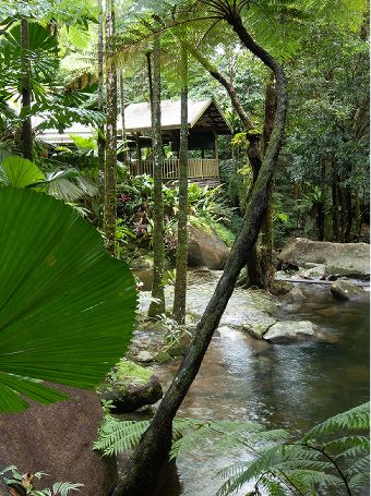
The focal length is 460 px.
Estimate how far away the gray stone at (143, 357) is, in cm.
637.5
